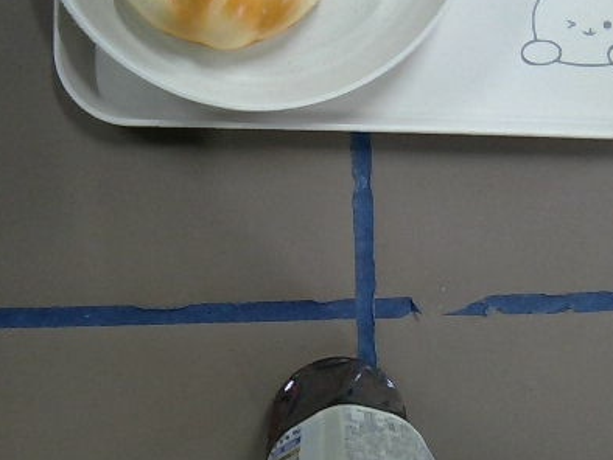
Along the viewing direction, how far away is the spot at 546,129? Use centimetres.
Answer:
34.3 centimetres
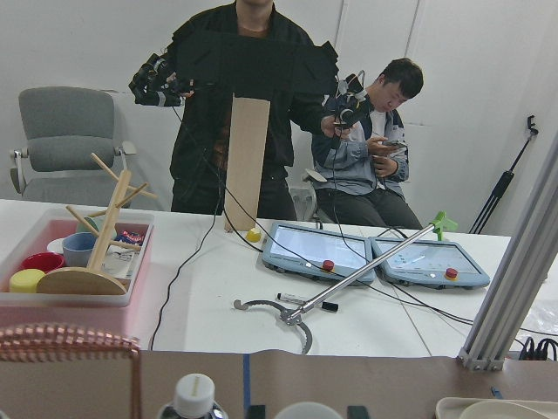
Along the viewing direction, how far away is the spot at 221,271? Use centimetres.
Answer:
102.6 centimetres
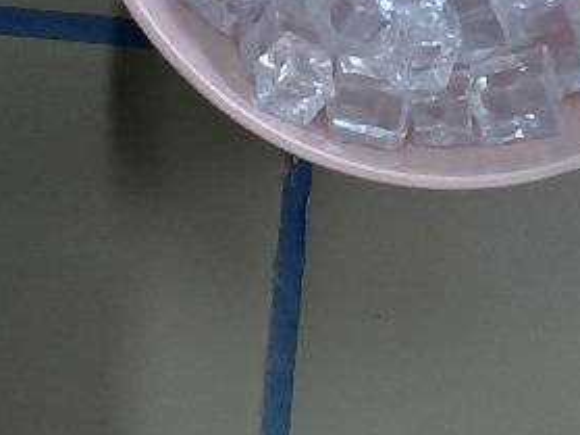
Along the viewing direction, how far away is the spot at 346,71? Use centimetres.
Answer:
28.7 centimetres
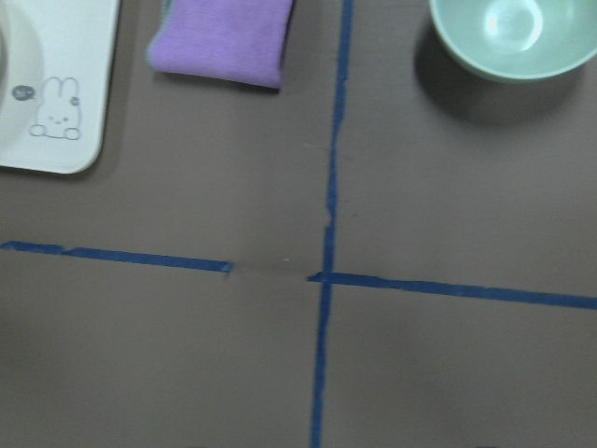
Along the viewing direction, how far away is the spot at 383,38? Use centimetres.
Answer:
38.5 centimetres
